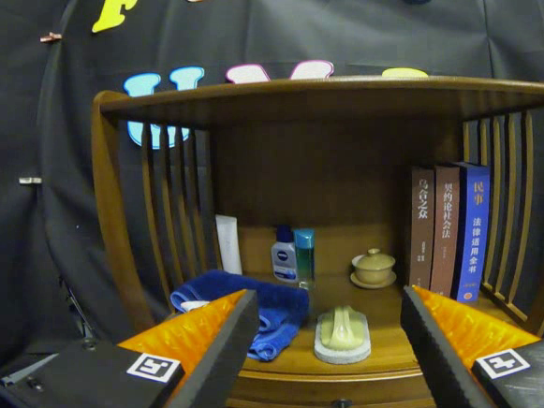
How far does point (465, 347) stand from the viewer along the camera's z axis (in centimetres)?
7.6

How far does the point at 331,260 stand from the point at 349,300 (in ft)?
0.476

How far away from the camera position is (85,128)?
103.2cm

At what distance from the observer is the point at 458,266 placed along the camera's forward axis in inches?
16.76

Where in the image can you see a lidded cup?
[373, 268]

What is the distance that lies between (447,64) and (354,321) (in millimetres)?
987

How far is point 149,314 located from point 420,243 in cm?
42.4

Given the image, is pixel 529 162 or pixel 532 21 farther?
pixel 532 21

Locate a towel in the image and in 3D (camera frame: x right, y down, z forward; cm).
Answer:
[275,312], at (0.0, 17.7, 41.4)

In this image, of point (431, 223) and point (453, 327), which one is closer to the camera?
point (453, 327)

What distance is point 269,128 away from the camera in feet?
2.056

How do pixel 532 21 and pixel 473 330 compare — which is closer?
pixel 473 330

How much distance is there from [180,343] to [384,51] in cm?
105.8

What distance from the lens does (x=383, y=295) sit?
0.518 metres

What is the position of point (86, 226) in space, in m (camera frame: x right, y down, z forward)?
(-0.807, 0.137, 1.147)

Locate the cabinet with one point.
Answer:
(331, 372)

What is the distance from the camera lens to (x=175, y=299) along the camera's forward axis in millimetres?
430

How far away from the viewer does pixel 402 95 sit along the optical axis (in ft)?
0.946

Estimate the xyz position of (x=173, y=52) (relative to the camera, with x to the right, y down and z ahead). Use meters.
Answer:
(-0.384, -0.602, 0.943)

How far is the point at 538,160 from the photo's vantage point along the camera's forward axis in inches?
27.26
